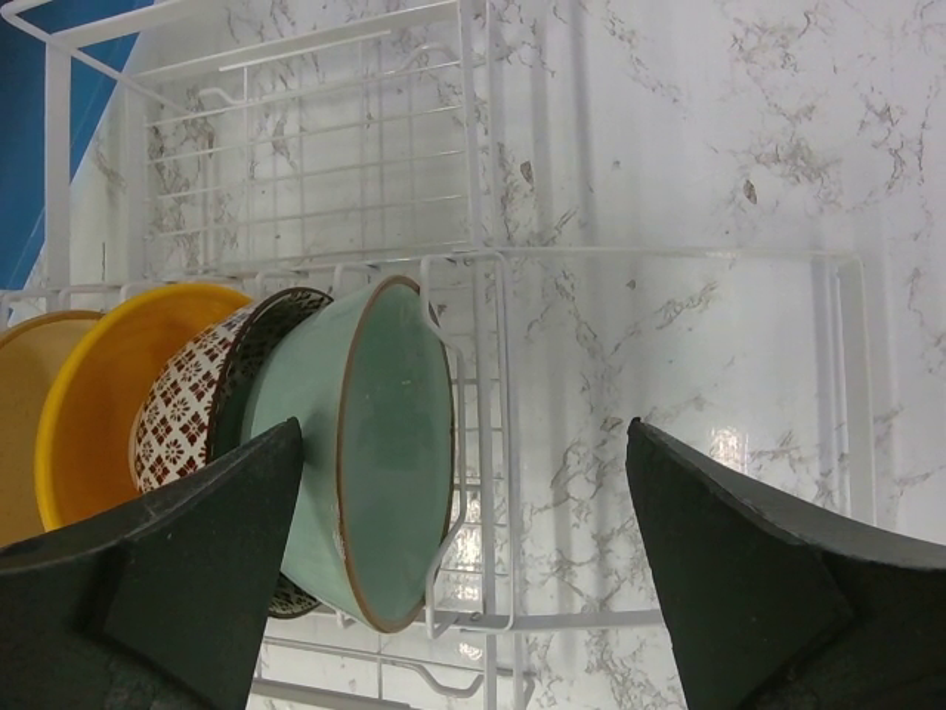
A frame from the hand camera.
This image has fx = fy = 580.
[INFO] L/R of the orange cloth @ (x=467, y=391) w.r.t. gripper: No orange cloth visible.
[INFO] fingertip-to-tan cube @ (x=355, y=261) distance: Not in the image.
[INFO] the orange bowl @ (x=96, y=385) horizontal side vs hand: Left.
